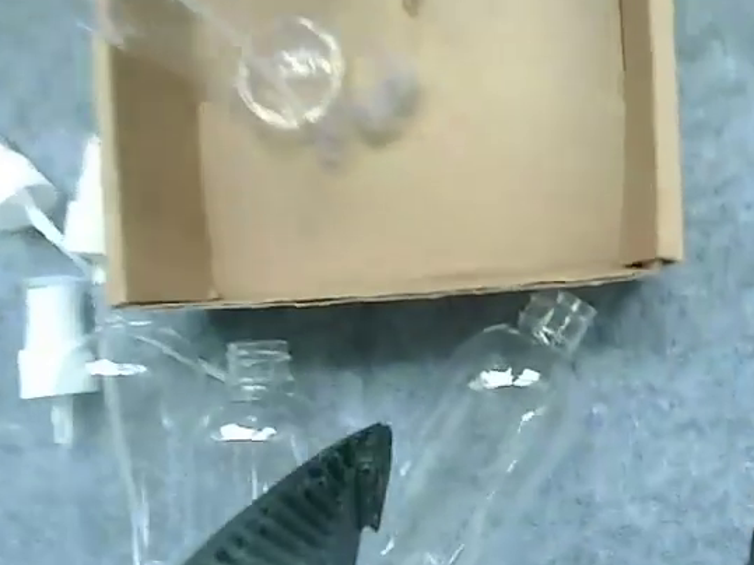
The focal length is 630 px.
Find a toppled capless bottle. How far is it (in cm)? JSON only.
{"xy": [495, 396], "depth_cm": 19.7}
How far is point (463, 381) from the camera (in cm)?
19.9
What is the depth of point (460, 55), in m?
0.196
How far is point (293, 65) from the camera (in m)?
0.208
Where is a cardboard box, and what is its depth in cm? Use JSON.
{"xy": [459, 185], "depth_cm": 19.7}
